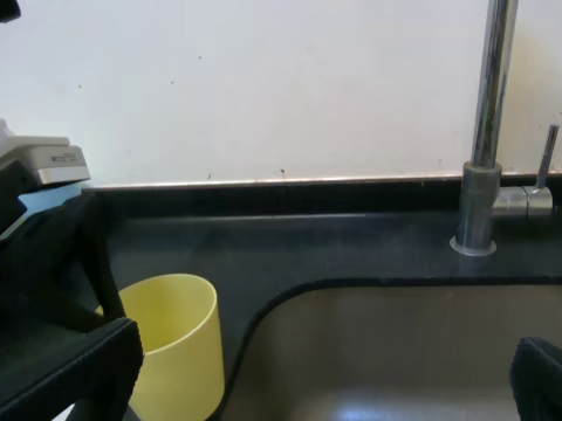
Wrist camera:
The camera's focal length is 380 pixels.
An instruction says 'move ___ from the yellow cup to reach the faucet' in the camera's view. Which word would make it wrong, left or right? Answer: left
Which way, right or left, is the correct direction to pan the camera to centre the yellow cup? Answer: left
With y measured downward from the top of the image, whose center has the higher y number, the yellow cup or the faucet? Answer: the yellow cup
